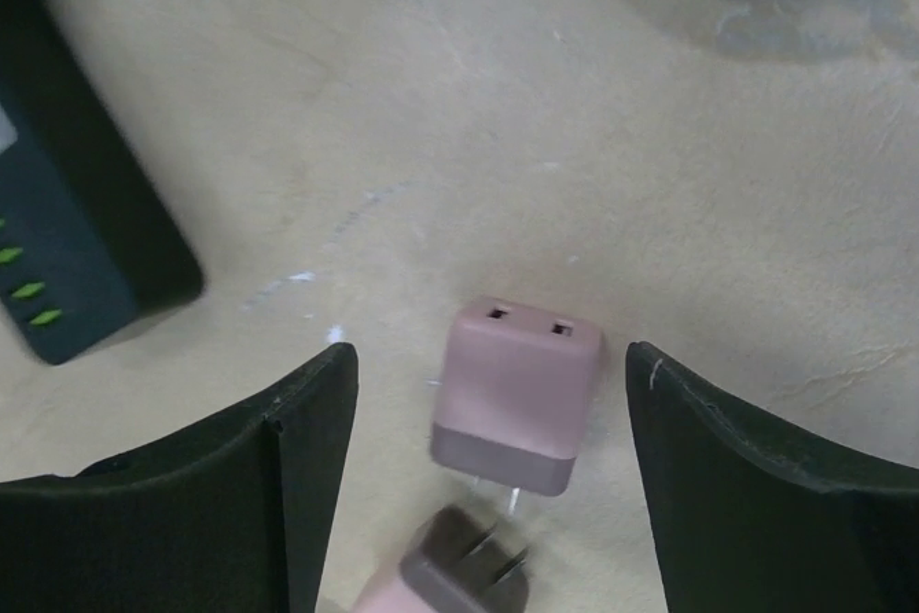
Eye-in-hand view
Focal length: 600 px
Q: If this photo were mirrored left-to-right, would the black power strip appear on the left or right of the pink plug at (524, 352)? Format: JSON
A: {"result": "right"}
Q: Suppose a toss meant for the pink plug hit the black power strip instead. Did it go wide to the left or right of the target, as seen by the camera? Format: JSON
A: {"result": "left"}
